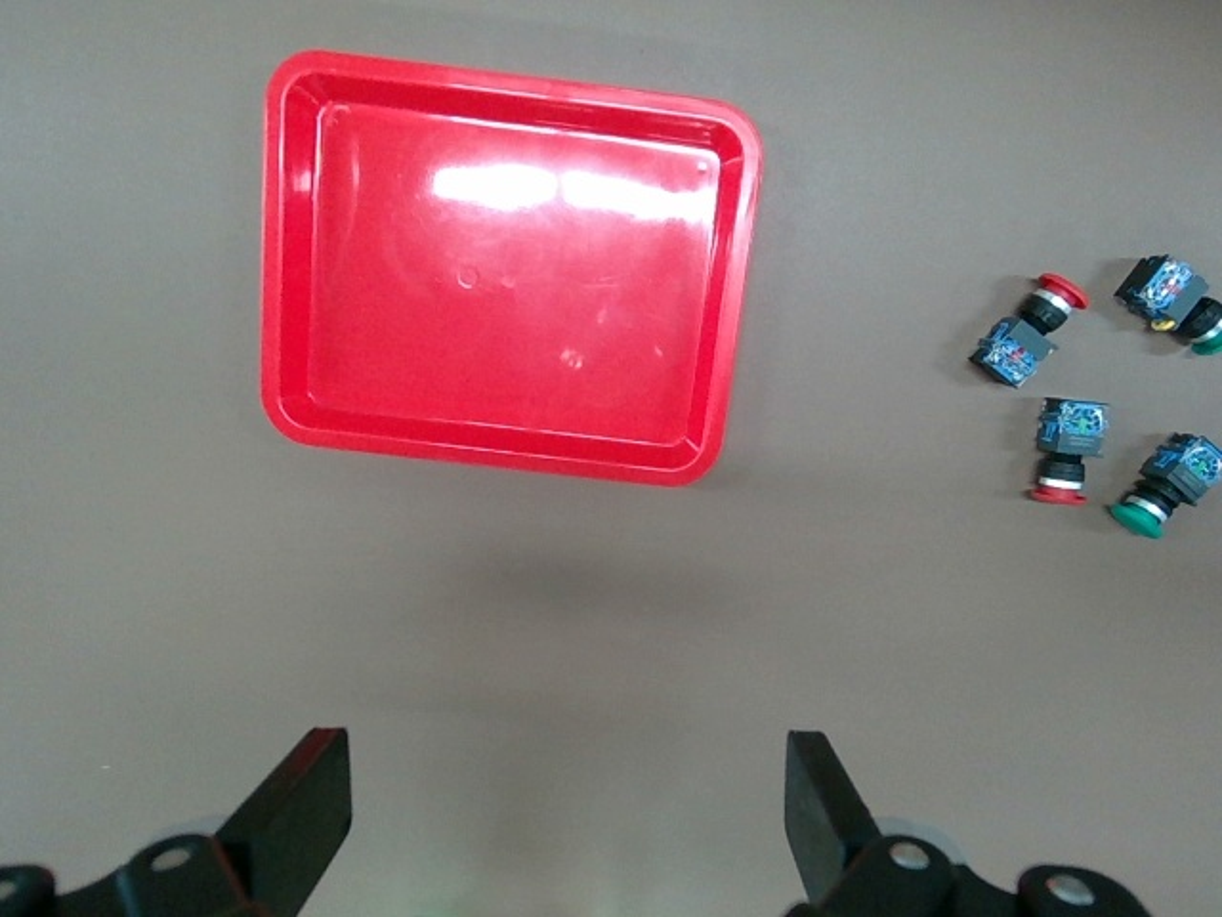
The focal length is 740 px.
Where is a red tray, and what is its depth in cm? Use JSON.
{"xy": [505, 268], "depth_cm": 53.3}
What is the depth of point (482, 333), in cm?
54.3
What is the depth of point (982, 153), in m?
0.52
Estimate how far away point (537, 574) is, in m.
0.58
